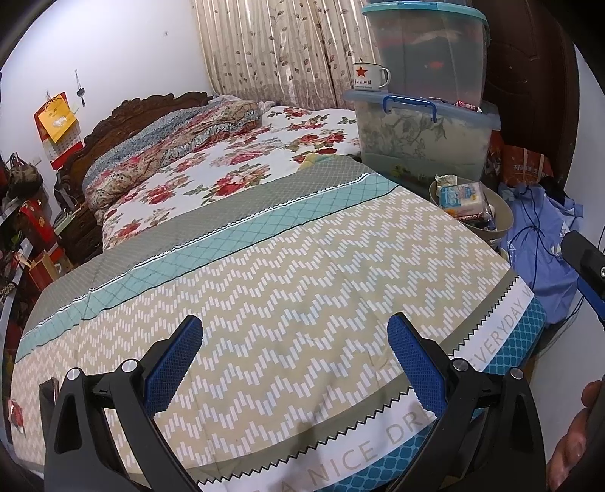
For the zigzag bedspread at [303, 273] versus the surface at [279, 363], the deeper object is the zigzag bedspread at [303, 273].
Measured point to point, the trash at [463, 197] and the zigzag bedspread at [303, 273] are 366 mm apart.
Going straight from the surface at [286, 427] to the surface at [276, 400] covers 31 mm.
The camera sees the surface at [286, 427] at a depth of 172 mm.
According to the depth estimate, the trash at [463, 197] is 374 mm from the camera.
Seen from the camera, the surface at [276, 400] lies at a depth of 194 mm.
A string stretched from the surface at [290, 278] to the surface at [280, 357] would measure 112 mm.
